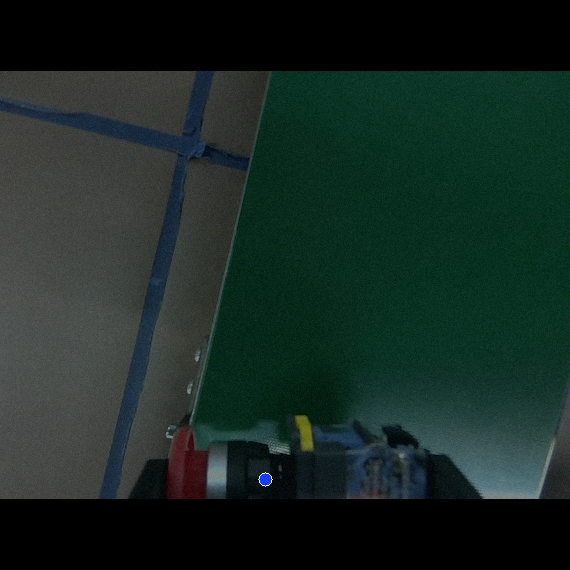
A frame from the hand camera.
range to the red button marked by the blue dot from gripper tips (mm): 27
